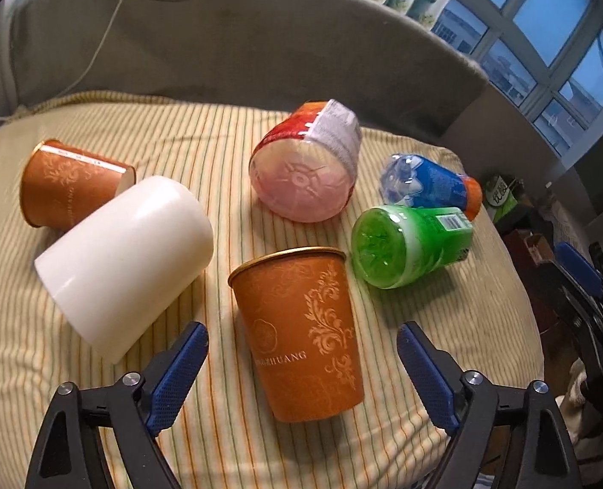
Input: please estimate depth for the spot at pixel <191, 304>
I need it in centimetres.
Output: 15.9 centimeters.
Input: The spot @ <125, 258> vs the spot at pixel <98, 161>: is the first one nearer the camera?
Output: Yes.
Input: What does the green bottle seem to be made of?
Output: Clear green plastic
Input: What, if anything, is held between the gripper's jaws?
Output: Nothing
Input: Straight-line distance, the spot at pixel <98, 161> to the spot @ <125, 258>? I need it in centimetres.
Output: 9.2 centimeters.
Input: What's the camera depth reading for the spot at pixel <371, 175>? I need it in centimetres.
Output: 29.9 centimeters.
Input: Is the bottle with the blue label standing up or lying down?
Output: The bottle with the blue label is lying on its side.
